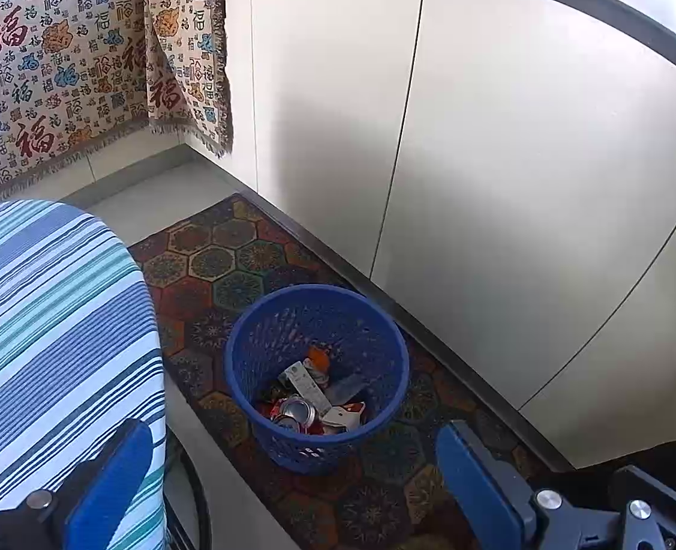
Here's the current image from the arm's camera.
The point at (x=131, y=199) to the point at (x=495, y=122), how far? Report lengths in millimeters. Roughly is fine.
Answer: 1056 millimetres
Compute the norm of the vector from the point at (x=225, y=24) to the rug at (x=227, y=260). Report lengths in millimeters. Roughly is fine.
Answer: 585 millimetres
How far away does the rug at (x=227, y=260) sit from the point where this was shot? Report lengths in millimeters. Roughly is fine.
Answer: 892 millimetres
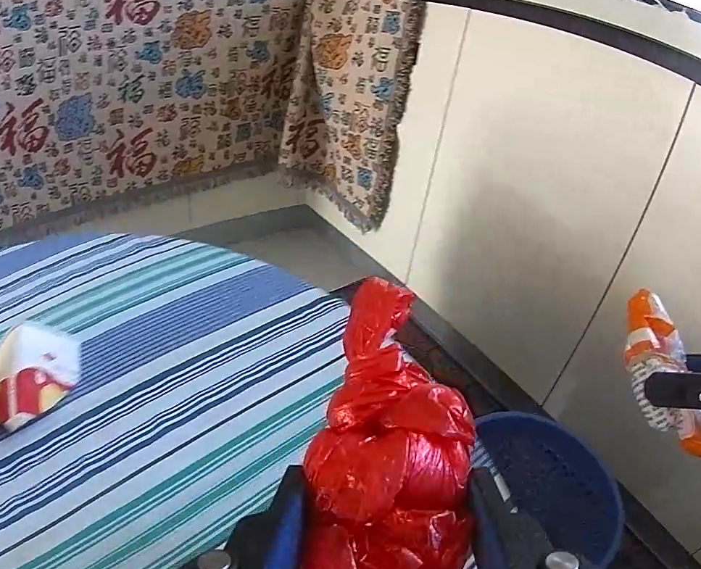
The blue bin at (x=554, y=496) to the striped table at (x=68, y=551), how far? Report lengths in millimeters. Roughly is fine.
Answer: 588 millimetres
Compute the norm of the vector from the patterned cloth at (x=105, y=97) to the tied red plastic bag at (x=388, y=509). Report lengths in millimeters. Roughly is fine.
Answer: 939 millimetres
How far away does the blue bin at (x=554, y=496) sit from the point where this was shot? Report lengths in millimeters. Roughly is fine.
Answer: 522 millimetres
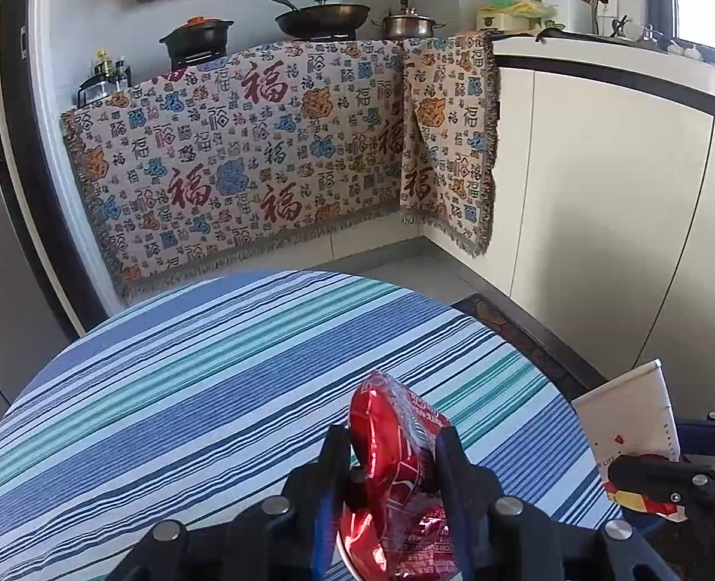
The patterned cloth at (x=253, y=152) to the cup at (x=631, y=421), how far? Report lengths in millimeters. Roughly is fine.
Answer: 941 millimetres
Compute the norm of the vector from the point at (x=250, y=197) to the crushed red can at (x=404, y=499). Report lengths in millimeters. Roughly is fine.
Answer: 945 millimetres
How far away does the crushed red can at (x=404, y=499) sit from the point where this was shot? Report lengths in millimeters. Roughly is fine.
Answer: 91 millimetres
